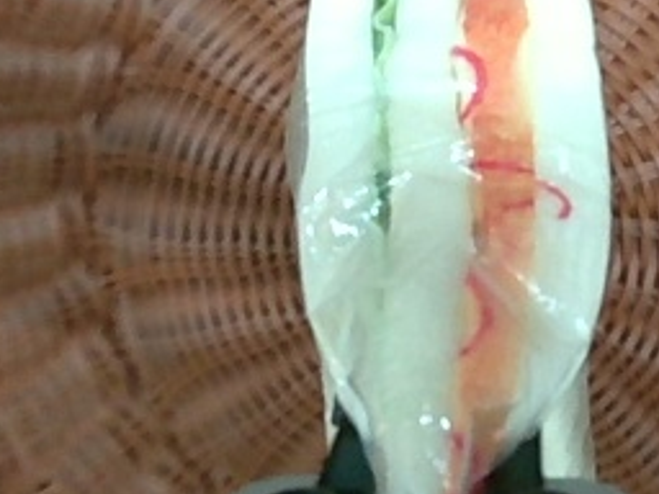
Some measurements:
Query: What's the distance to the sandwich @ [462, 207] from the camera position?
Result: Approx. 144 mm.
